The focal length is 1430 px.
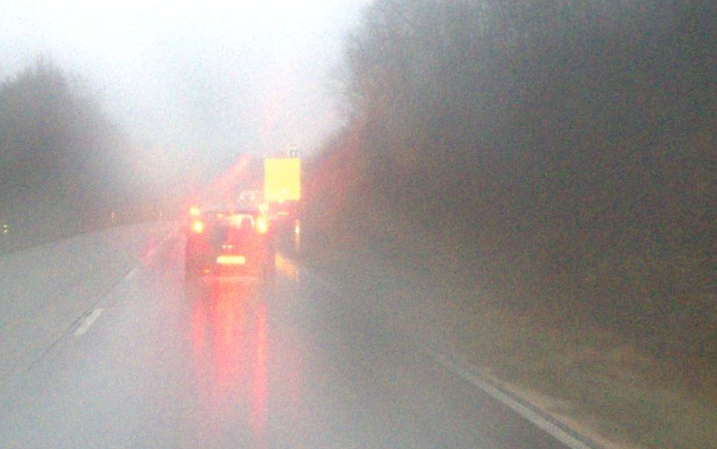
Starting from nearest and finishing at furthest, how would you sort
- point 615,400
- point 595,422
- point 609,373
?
point 595,422, point 615,400, point 609,373

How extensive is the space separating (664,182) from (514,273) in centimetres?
746

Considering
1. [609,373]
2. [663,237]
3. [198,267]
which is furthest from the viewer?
[663,237]

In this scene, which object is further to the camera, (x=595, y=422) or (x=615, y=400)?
(x=615, y=400)

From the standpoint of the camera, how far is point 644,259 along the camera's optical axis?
27.3 metres

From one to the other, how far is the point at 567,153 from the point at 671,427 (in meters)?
33.5

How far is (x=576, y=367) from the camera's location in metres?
13.6

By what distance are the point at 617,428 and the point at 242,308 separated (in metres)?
15.3

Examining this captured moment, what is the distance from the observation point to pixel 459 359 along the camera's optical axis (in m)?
15.0

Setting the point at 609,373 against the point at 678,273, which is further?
the point at 678,273

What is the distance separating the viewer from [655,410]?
11.1 m

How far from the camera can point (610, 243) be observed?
2909cm

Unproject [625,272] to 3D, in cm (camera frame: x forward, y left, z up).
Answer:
(2633, -478, -82)

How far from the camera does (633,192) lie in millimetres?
27607

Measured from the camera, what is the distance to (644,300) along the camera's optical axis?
85.1 feet

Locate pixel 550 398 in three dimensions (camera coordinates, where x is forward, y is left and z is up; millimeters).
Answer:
(11713, -1524, -1328)

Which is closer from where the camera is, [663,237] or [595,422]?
[595,422]

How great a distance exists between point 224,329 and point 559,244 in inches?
411

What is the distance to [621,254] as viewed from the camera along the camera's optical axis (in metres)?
29.1

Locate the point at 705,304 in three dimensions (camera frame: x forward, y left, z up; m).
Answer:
(23.41, -5.49, -1.20)

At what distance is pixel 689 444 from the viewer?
9486 millimetres

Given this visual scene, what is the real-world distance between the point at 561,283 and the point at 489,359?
14.0 meters

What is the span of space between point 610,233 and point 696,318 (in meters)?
6.02
